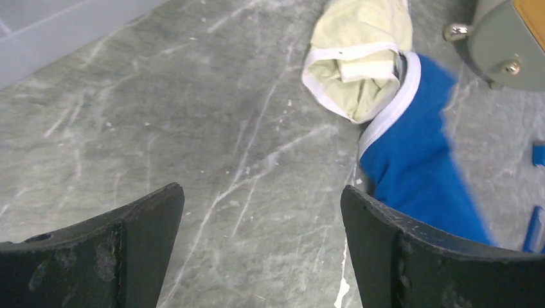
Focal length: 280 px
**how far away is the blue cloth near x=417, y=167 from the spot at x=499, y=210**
319 millimetres

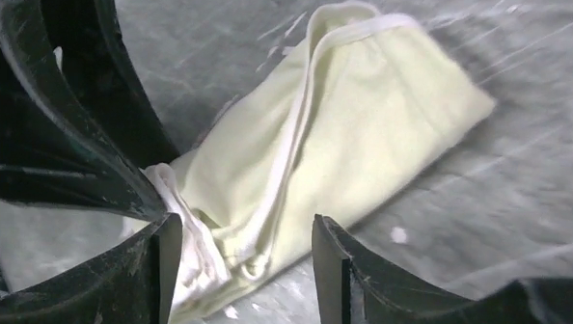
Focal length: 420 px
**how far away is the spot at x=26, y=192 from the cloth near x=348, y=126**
154 millimetres

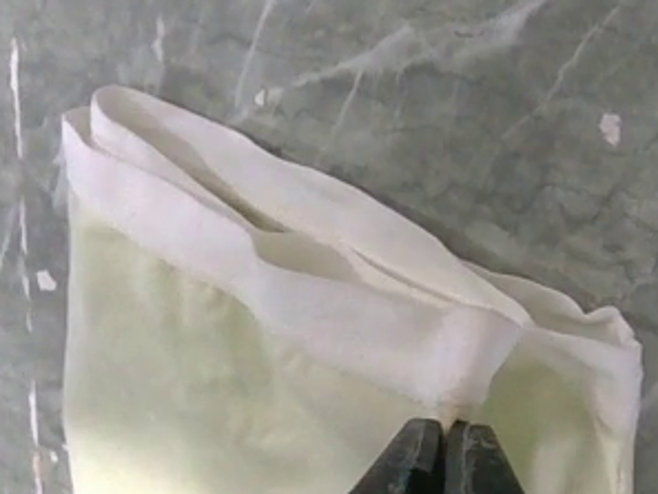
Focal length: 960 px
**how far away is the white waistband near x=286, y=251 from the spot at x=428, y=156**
38 millimetres

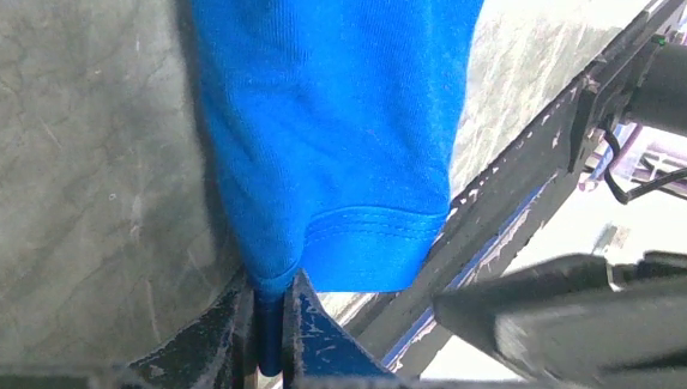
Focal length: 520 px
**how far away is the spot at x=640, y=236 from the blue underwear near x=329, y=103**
981 millimetres

